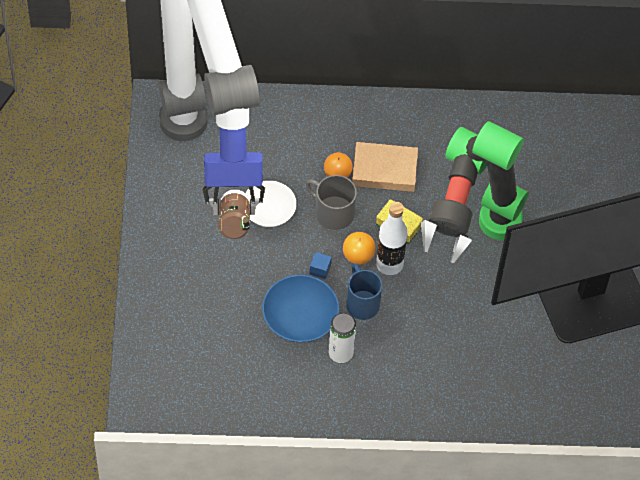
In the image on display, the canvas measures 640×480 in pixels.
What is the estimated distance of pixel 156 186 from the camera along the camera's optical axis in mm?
4698

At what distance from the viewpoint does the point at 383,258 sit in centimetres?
454.8

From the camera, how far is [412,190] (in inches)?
185.34

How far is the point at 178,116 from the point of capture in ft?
15.473

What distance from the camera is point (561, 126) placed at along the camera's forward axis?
4.818 m

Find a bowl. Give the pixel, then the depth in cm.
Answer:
(300, 308), 454.3 cm

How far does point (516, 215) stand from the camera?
15.055ft

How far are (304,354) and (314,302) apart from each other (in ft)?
0.415

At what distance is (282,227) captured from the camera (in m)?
4.653

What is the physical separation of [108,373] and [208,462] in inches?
36.44

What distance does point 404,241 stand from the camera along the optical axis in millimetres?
4498

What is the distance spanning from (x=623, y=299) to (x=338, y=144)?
738 mm

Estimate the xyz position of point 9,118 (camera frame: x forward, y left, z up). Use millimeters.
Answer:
(5555, 823, 322)

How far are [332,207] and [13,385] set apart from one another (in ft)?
3.461

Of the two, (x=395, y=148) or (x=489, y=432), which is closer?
(x=489, y=432)

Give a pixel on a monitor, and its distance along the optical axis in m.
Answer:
[577,267], 4.409 m

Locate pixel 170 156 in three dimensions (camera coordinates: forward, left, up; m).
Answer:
(4.741, 0.338, 0.189)

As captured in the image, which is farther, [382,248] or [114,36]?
[114,36]

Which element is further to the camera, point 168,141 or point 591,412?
point 168,141
